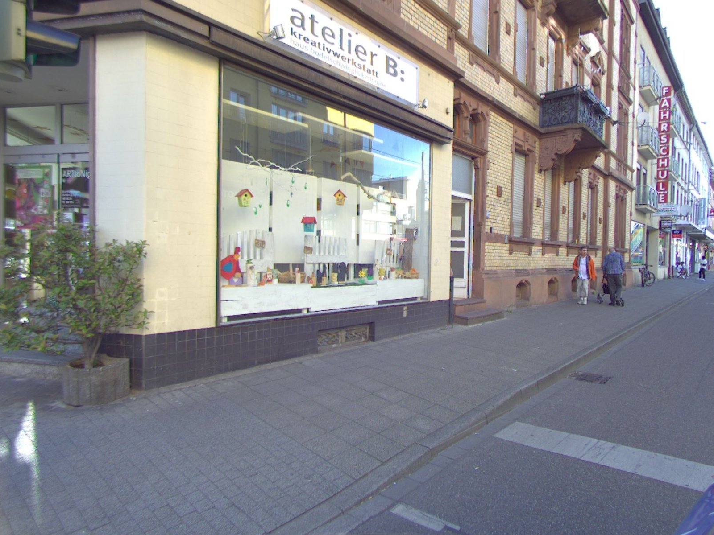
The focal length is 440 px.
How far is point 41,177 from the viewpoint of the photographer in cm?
614

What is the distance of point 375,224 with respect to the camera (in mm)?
7618

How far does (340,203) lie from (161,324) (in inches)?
127

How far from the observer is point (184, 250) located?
4460 millimetres

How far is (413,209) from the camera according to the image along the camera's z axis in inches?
311

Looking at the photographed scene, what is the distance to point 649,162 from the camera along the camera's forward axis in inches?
926

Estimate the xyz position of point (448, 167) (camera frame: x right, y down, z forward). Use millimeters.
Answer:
(1681, -1752, 8001)

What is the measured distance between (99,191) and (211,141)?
3.78ft

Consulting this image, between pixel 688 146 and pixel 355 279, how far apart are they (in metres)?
41.6

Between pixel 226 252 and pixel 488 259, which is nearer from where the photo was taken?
pixel 226 252

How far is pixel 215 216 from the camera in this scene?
5510 millimetres

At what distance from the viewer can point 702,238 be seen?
4719cm

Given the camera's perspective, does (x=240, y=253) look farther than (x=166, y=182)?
Yes

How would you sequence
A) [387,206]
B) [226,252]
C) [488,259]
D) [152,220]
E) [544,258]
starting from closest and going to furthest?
[152,220]
[226,252]
[387,206]
[488,259]
[544,258]

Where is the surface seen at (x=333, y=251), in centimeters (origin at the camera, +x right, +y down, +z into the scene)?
(-35, -24, 680)

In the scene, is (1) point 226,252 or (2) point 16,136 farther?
(2) point 16,136

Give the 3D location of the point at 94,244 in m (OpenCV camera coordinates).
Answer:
(-2.48, -0.22, 4.29)

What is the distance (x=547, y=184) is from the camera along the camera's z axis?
41.4 feet

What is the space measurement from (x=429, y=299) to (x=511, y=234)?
13.2ft

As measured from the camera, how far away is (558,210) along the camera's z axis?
519 inches

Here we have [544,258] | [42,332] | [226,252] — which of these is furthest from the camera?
[544,258]

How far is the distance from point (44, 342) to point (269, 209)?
296 cm

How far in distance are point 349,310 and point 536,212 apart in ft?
25.4
